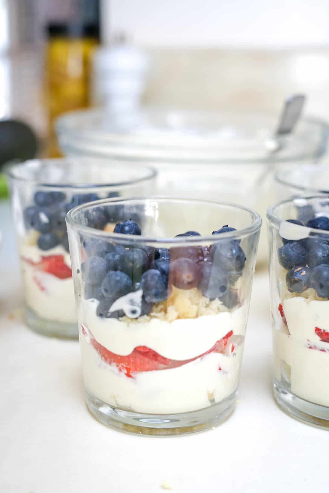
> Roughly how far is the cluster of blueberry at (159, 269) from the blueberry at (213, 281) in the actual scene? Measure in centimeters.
2.5 cm
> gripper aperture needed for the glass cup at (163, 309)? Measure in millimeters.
75 mm
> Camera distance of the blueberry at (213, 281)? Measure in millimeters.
386 mm
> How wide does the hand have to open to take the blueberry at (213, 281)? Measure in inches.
0.6 in
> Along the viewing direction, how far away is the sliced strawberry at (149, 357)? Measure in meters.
0.389 m
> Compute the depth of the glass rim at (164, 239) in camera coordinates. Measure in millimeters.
375 mm
